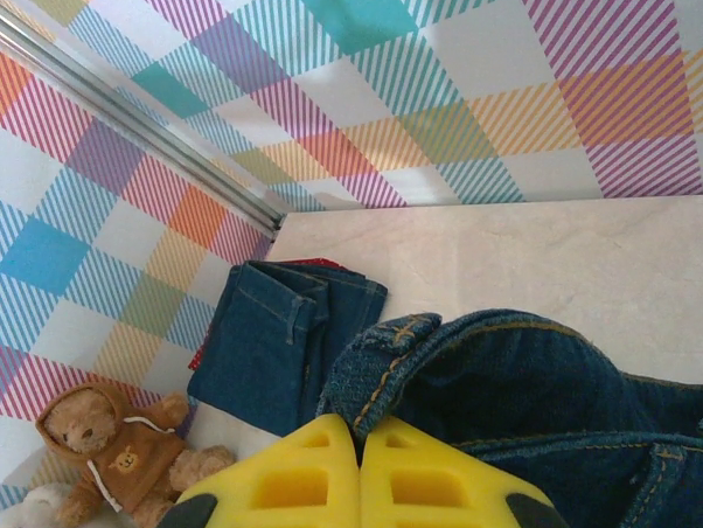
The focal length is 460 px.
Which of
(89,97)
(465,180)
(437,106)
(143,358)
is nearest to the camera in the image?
(437,106)

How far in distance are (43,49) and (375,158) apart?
18.68 inches

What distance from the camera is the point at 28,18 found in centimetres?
59.1

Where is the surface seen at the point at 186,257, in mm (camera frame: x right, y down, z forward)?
(-292, -11, 809)

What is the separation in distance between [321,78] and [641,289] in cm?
38.3

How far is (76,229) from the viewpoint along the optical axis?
679 mm

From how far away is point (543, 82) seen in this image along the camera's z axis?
39.4 cm

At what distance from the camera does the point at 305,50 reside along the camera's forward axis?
0.466 m

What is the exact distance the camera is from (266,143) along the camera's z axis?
26.23 inches

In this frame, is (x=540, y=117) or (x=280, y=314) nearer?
(x=540, y=117)

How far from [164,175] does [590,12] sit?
661 millimetres

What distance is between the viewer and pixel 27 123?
62.8 centimetres

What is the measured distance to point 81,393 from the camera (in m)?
0.649

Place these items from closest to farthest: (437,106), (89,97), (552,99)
(552,99)
(437,106)
(89,97)

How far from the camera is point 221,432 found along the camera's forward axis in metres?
0.694

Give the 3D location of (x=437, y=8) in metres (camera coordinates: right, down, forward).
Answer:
(0.069, -0.204, 0.367)

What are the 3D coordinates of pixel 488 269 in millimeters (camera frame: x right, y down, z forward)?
(161, 6, 537)

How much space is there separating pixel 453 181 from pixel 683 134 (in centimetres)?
24.7

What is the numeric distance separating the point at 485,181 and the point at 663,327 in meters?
0.249

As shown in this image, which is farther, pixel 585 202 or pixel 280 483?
pixel 585 202

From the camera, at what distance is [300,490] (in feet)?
0.234

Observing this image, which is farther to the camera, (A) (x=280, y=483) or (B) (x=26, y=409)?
(B) (x=26, y=409)

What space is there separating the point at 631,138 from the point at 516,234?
158 mm
